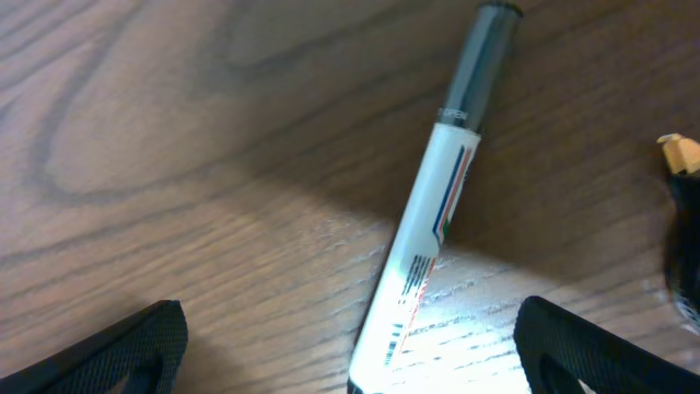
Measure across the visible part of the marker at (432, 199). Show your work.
Actual size ≈ 1.4 cm
Endpoints: (411, 192), (454, 207)
Size in the image = √((454 - 411)² + (207 - 192)²) = 46 px
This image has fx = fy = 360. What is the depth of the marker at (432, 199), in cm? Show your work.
Distance = focal length · actual size / size in the image = 360 · 1.4 / 46 = 11.0 cm
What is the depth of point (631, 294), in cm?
11.2
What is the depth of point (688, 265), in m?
0.11
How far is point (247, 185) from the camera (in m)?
0.14
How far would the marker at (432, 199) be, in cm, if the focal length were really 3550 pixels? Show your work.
Distance = focal length · actual size / size in the image = 3550 · 1.4 / 46 = 108.0 cm
